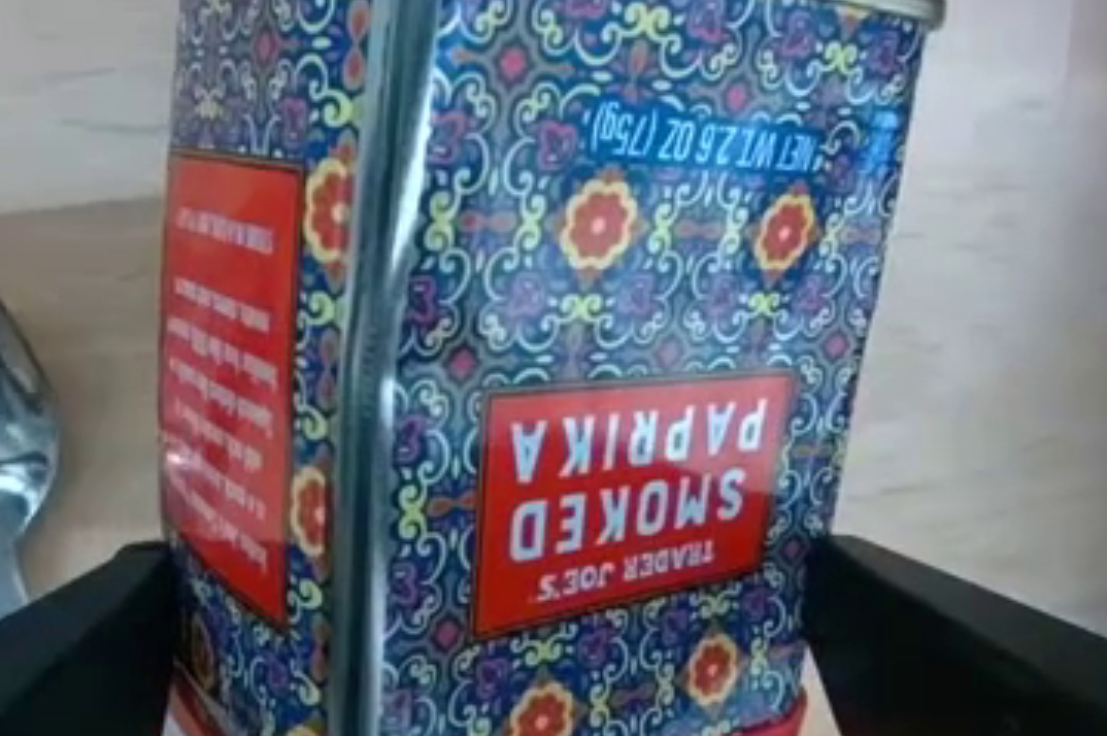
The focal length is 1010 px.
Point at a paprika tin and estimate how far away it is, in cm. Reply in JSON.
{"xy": [502, 366], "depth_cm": 7.8}
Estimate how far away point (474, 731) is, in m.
0.084
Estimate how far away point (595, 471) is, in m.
0.085
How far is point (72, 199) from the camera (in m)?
0.118
